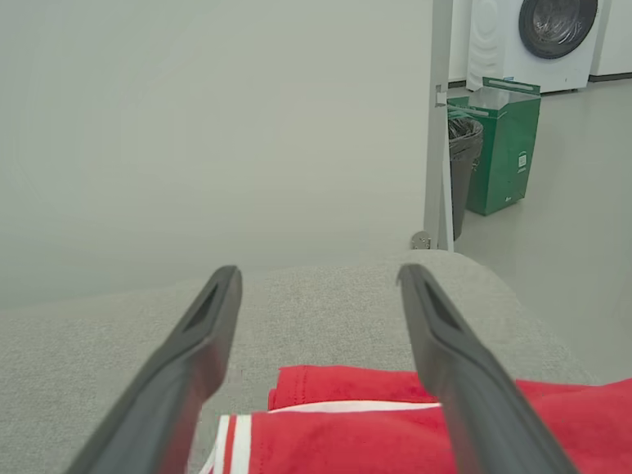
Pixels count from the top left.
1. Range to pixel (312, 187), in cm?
~68.1 centimetres
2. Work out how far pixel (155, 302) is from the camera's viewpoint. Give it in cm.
~39.7 centimetres
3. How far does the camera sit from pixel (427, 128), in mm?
~646 millimetres
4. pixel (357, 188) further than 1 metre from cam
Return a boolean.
false
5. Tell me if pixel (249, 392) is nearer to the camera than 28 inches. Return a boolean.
true
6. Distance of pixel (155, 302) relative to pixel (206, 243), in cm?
~31.9 centimetres
